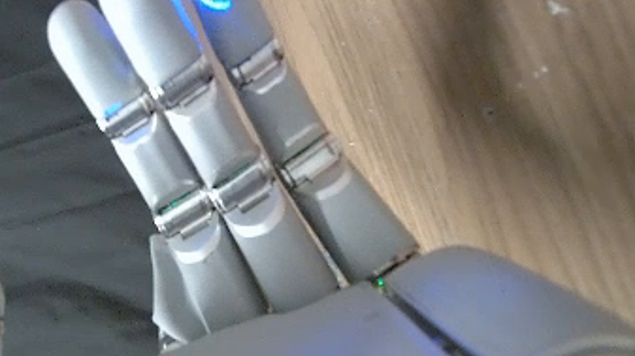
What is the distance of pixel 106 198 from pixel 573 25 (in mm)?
558

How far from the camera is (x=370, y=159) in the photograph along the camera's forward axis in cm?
24.7

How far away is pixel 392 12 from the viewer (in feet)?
0.64

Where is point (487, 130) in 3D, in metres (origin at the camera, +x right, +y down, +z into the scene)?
(0.056, -0.014, 0.173)

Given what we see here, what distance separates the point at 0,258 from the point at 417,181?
1.886ft

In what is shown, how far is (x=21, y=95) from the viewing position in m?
0.52

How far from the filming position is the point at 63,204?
0.53 meters

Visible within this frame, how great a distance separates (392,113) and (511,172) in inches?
2.45

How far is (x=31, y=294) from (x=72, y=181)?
164 millimetres

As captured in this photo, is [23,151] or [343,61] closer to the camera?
[343,61]

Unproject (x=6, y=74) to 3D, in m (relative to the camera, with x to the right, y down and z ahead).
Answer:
(-0.444, -0.143, 0.520)

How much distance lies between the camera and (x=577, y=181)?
0.494 feet

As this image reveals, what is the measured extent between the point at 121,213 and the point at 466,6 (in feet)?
1.72

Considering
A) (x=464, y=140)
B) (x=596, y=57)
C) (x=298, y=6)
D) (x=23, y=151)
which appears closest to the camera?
(x=596, y=57)

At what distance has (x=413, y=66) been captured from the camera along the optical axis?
0.638 ft

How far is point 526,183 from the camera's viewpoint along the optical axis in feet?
0.55

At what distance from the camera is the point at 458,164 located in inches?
7.50

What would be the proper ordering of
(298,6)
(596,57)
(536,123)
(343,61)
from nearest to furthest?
(596,57) < (536,123) < (343,61) < (298,6)

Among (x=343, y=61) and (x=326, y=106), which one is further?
(x=326, y=106)

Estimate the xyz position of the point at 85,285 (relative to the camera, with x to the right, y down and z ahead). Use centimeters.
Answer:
(-33.1, 14.3, 53.5)

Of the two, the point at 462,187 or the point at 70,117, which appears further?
the point at 70,117

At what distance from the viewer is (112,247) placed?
55.1cm

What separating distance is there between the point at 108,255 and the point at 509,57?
0.55 m
